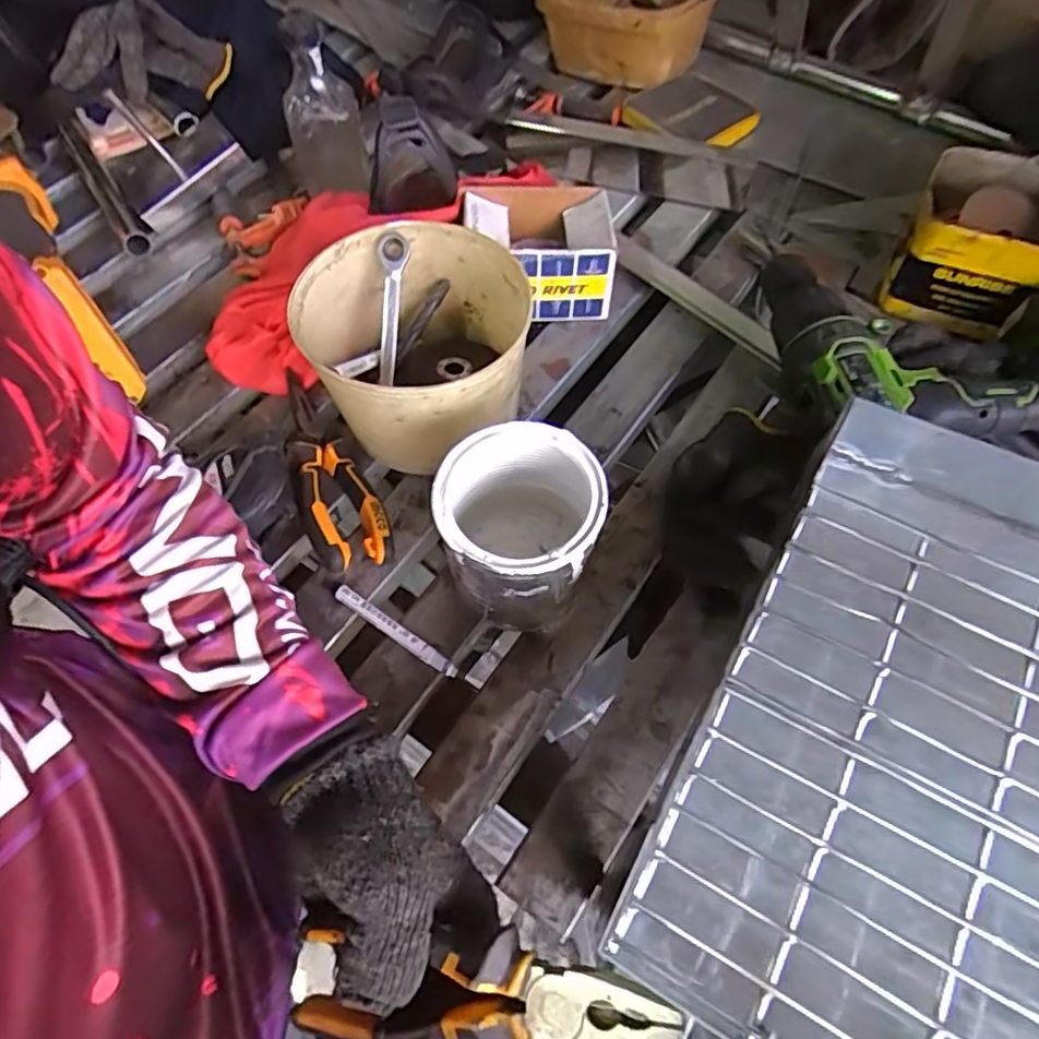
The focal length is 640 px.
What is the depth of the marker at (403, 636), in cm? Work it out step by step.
Edges: (336, 589), (456, 675)
Real size across the line of sight: about 10.2 cm
Apparent size = sqrt((456 - 336)^2 + (675 - 589)^2) = 148 px
Depth = focal length * real size / apparent size = 640 * 10.2 / 148 = 44.1 cm
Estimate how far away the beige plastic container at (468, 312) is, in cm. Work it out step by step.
Edges: (411, 220), (411, 475)
Real size across the line of sight: about 19.5 cm
Apparent size = 475 - 220 = 255 px
Depth = focal length * real size / apparent size = 640 * 19.5 / 255 = 48.9 cm
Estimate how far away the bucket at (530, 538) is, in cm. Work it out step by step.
Edges: (519, 420), (519, 631)
Real size across the line of sight: about 13.8 cm
Apparent size = 631 - 420 = 211 px
Depth = focal length * real size / apparent size = 640 * 13.8 / 211 = 41.9 cm
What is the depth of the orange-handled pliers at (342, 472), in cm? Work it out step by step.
Edges: (289, 371), (375, 564)
Real size across the line of sight: about 16.2 cm
Apparent size = sqrt((375 - 289)^2 + (564 - 371)^2) = 211 px
Depth = focal length * real size / apparent size = 640 * 16.2 / 211 = 49.1 cm
